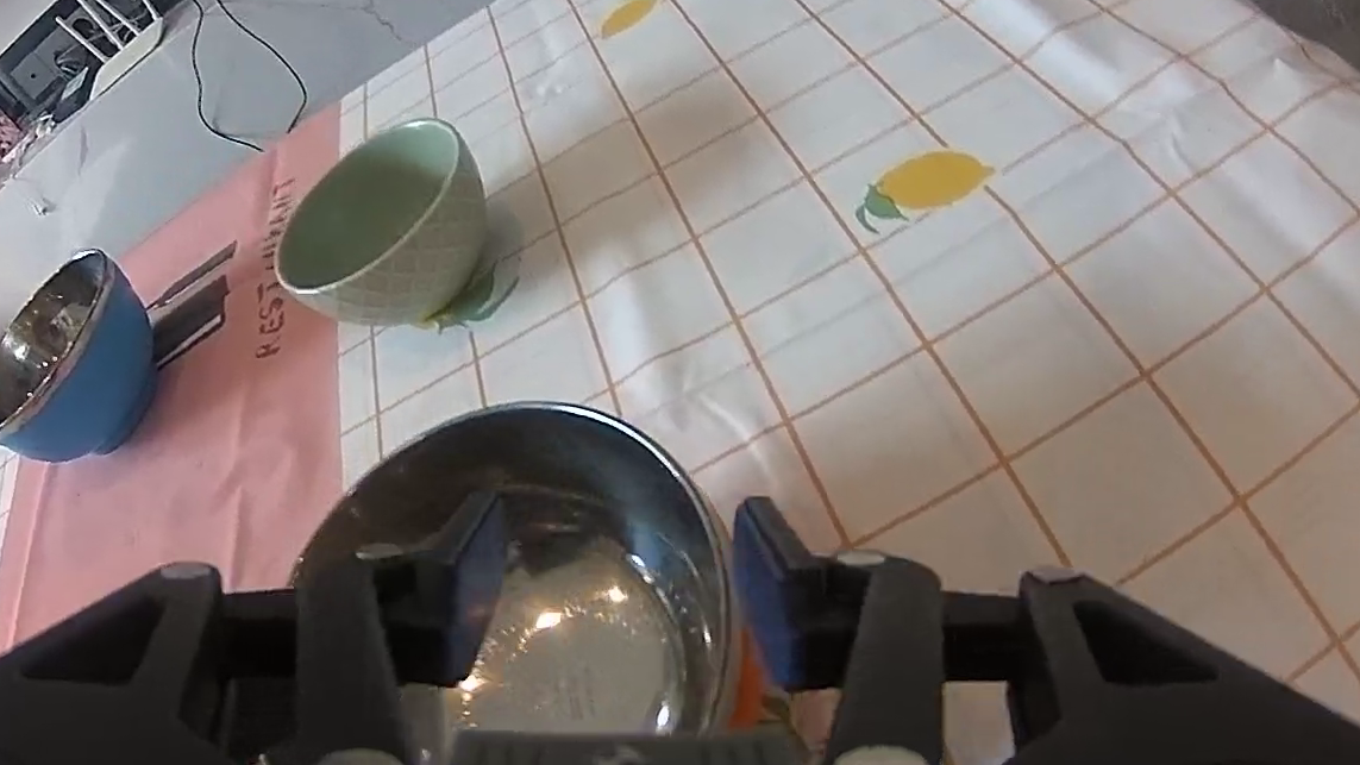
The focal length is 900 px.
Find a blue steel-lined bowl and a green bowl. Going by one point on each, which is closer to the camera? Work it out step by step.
Blue steel-lined bowl: pixel (64, 390), depth ≈ 38.2 cm
Green bowl: pixel (388, 261), depth ≈ 32.2 cm
Compare the depths: 32.2 < 38.2
Answer: green bowl
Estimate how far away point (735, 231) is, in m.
0.327
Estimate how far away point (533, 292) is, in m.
0.356
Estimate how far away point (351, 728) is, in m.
0.061
